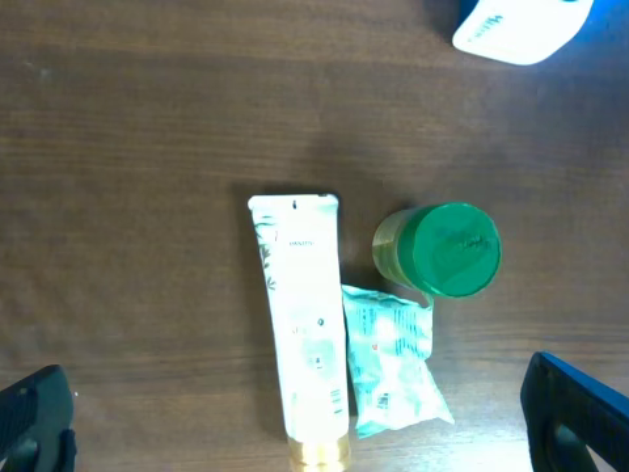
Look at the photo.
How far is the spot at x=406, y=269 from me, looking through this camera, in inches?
11.9in.
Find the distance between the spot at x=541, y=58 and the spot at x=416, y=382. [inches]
11.9in.
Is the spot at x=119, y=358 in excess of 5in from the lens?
Yes.
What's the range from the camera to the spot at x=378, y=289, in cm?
37.3cm.
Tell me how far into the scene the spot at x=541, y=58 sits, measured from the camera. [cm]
38.7cm.
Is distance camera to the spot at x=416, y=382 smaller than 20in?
Yes.
